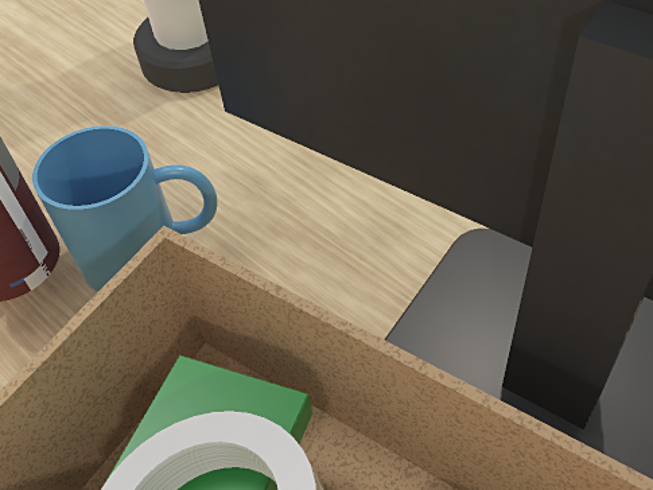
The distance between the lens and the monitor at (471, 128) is 37.9 cm.
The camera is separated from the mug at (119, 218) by 50.3 cm.
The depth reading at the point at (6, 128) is 68.8 cm.
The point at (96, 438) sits 46.5 cm from the camera.
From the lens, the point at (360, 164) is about 45.5 cm away.
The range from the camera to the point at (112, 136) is 53.8 cm.
